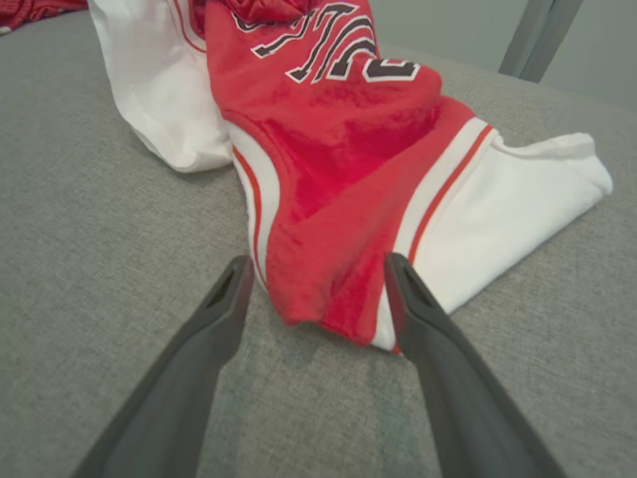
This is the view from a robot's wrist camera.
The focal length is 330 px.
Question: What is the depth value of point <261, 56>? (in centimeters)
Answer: 19.8

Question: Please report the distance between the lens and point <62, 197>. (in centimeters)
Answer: 16.6

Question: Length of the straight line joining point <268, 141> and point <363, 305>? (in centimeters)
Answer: 8.2

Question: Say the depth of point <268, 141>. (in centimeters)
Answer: 14.5

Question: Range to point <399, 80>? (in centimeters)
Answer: 16.0

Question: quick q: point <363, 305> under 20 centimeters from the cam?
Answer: yes

